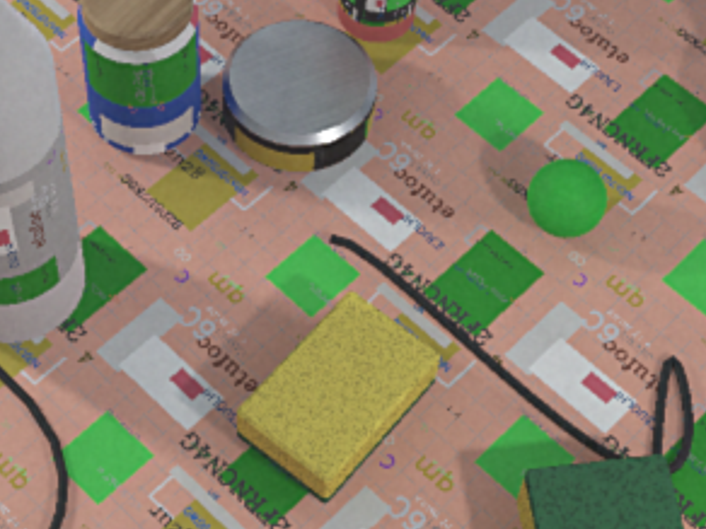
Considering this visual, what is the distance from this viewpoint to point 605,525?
2.861 feet

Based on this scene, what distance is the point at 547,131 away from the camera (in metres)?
1.03

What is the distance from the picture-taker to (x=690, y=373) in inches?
37.66

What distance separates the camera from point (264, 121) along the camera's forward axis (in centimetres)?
98.0

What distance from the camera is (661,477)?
2.907 feet

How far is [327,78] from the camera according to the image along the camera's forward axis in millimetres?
996

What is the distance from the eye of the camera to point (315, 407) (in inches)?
35.55

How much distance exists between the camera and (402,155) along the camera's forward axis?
1.02 m
